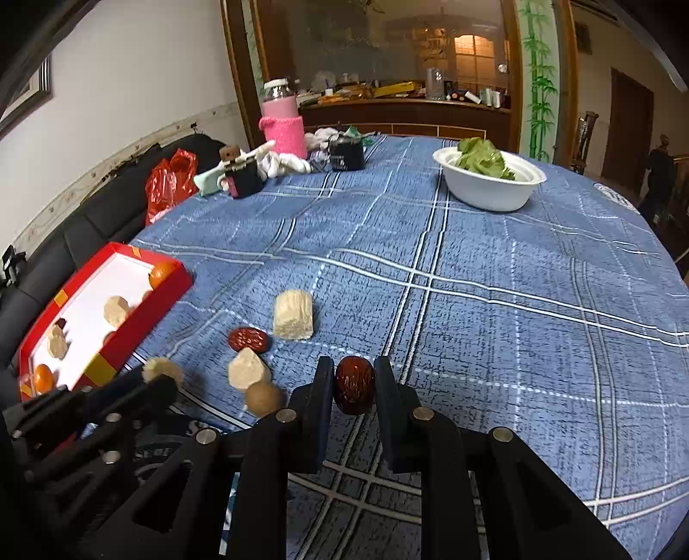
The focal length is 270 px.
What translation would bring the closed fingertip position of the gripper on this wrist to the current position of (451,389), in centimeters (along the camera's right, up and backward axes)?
(5.6, -1.6, -0.9)

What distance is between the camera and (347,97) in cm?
99.8

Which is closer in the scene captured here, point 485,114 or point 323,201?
point 323,201

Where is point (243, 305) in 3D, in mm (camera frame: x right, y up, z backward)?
(-88, -7, -203)

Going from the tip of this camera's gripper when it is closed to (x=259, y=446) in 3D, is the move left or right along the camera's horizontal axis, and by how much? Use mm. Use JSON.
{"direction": "left", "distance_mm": 26}

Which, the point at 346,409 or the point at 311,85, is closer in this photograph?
the point at 346,409

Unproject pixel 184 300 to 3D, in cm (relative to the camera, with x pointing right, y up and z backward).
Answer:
(-16.2, -0.4, -22.0)

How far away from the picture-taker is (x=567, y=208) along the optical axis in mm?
277

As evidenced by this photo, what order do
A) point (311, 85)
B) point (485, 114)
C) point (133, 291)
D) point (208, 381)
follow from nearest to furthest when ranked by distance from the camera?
point (208, 381)
point (133, 291)
point (485, 114)
point (311, 85)

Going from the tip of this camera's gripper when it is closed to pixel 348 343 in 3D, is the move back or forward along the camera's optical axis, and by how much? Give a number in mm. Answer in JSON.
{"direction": "forward", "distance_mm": 39}

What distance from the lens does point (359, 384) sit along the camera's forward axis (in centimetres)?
10.8

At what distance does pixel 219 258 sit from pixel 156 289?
3.27 inches

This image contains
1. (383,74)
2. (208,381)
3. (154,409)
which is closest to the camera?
(154,409)

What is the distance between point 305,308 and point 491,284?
145mm

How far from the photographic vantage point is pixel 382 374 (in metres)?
0.100

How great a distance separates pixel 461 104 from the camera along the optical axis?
0.788 metres

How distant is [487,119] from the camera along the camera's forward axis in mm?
785

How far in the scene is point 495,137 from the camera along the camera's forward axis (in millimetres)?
823

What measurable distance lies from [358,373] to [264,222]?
0.253m

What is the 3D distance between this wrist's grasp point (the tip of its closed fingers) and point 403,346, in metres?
0.047

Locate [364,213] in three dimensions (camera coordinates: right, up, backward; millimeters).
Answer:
(14, 92, -283)

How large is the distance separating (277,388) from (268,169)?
0.344 meters

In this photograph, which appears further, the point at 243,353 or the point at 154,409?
the point at 243,353

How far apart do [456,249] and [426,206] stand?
0.285 feet

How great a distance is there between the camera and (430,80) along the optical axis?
798mm

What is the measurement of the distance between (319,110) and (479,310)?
1.269 meters

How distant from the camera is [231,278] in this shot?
232mm
